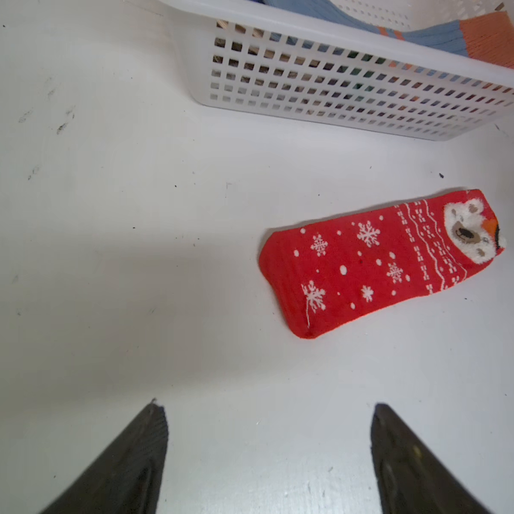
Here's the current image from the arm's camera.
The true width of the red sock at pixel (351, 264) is 8cm.
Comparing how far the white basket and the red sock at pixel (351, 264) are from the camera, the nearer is the white basket.
